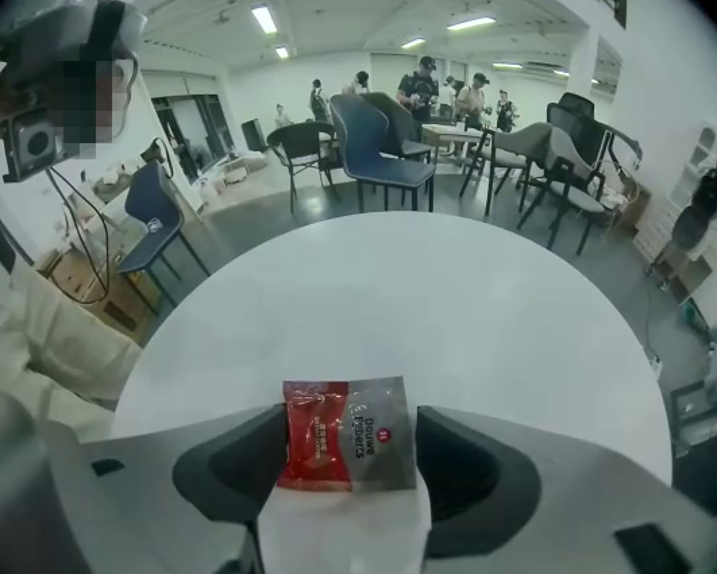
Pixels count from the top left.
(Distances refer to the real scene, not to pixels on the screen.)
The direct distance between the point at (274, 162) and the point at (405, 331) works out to 4.815 m.
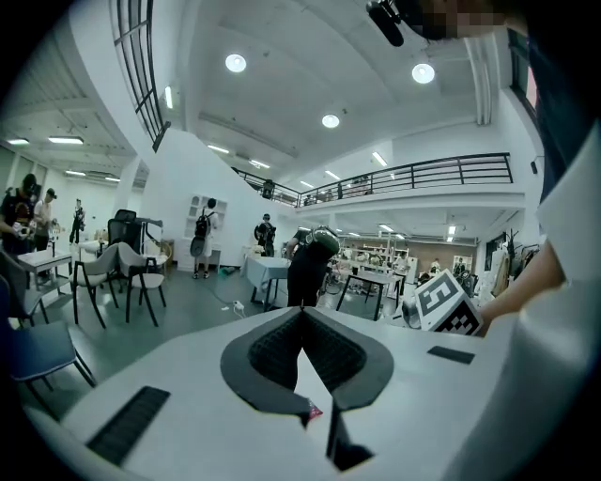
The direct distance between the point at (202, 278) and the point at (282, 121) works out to 6.638 m.
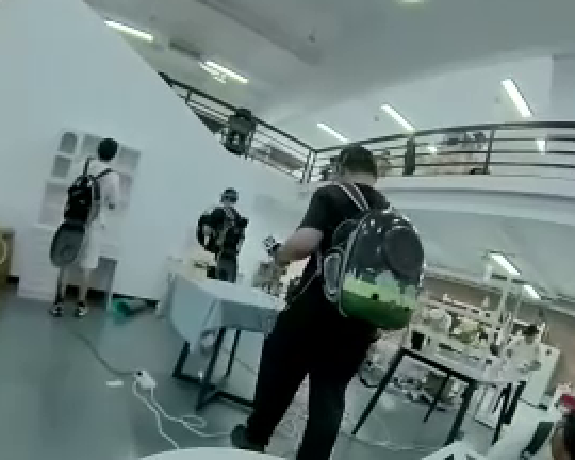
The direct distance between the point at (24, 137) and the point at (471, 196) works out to 5.844 m.
